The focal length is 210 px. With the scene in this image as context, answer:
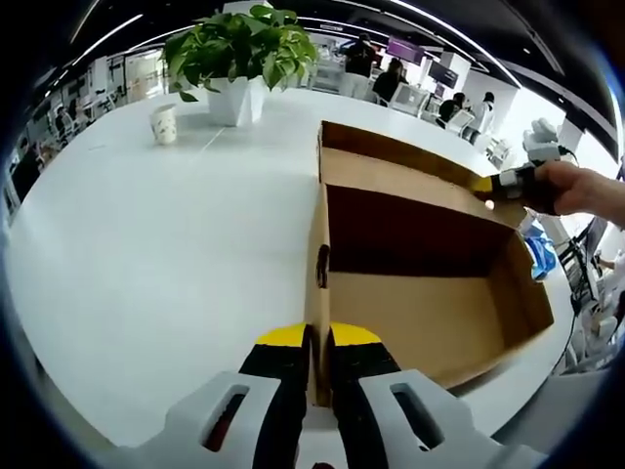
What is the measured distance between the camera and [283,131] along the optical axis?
1.402 ft

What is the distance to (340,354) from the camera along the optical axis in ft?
0.25

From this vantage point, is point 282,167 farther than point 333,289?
Yes

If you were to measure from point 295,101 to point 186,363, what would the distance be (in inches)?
30.92

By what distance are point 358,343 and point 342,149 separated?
0.809 ft

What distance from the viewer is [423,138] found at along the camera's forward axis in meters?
0.63

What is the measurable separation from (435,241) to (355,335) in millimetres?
159

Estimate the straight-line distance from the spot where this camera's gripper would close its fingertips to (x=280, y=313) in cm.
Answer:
6.6

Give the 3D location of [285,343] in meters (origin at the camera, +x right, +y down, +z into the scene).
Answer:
(-0.016, 0.052, 0.086)

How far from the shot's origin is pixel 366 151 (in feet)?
0.88

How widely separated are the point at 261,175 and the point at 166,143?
0.894 feet

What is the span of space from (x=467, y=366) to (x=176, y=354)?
0.29 m

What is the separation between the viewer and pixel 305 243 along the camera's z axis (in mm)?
233

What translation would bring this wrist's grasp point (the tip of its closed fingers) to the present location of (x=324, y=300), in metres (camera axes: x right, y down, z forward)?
(0.005, -0.015, -0.020)

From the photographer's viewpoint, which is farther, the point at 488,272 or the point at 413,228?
the point at 488,272

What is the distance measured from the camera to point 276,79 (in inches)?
11.07

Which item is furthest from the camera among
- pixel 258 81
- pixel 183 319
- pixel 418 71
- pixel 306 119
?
pixel 418 71

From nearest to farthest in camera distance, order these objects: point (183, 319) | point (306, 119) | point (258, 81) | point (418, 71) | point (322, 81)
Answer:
point (183, 319) → point (258, 81) → point (306, 119) → point (322, 81) → point (418, 71)

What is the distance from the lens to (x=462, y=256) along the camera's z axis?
221mm

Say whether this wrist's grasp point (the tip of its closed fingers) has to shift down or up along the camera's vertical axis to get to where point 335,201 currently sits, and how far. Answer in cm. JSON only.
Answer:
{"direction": "up", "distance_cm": 7.5}

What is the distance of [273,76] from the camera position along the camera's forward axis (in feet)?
0.90

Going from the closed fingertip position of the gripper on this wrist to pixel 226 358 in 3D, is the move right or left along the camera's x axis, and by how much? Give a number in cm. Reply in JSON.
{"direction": "left", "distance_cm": 7.7}

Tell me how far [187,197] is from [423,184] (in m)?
0.33

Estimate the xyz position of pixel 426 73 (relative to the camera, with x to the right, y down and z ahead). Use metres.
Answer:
(1.849, -2.763, 2.427)

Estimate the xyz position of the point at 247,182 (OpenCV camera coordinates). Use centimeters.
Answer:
(-10.8, -7.5, 28.7)

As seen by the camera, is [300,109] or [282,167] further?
[300,109]

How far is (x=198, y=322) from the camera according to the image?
0.498 feet
